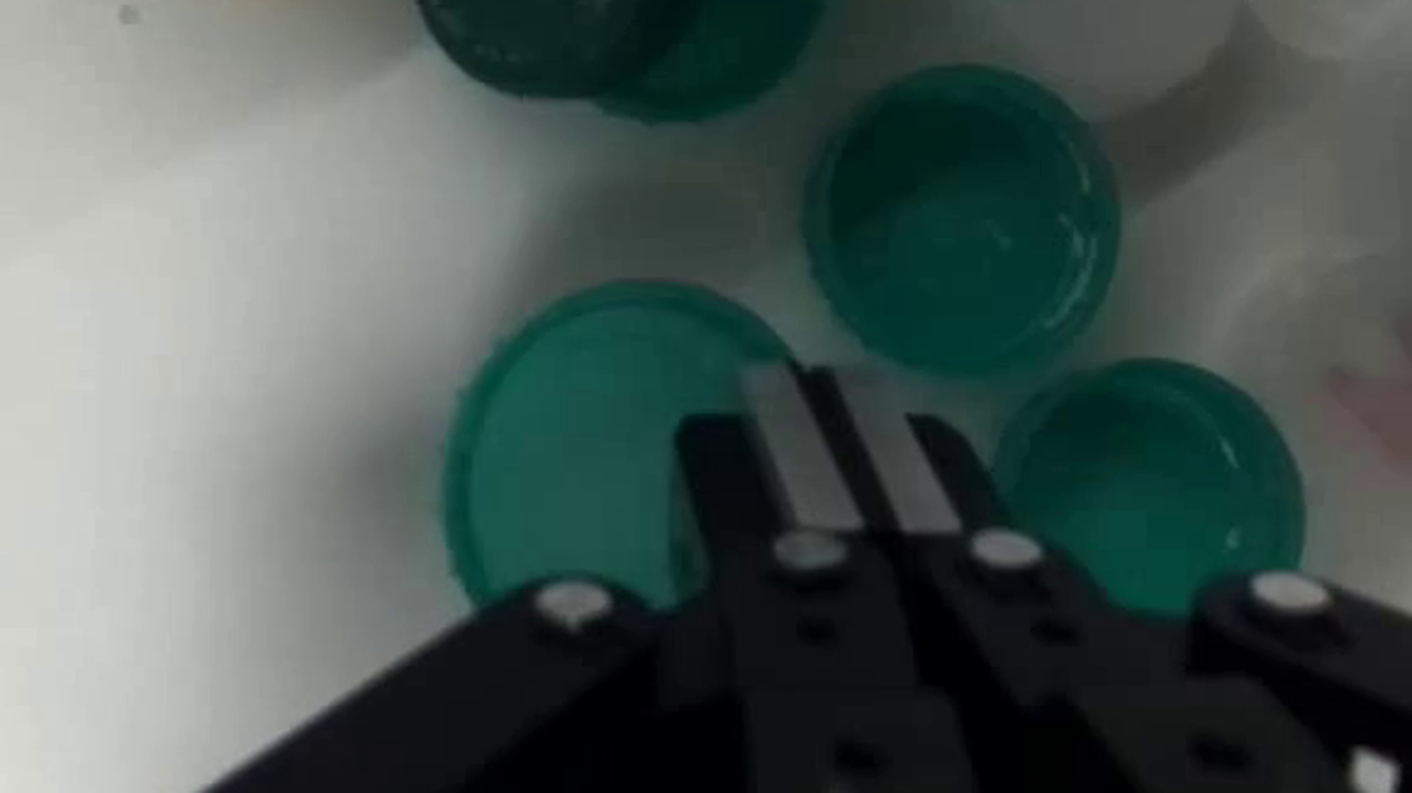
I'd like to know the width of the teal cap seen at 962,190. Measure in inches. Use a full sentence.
To fit around the teal cap seen at 962,190, the fingers should spread 1.7 inches.
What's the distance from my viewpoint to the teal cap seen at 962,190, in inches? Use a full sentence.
From where the picture was taken, the teal cap seen at 962,190 is about 8.7 inches away.
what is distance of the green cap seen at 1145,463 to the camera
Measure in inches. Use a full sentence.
The green cap seen at 1145,463 sits 8.7 inches from the camera.
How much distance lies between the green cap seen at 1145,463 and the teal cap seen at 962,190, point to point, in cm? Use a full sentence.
Measured in 3D, the distance from the green cap seen at 1145,463 to the teal cap seen at 962,190 is 4.4 centimeters.
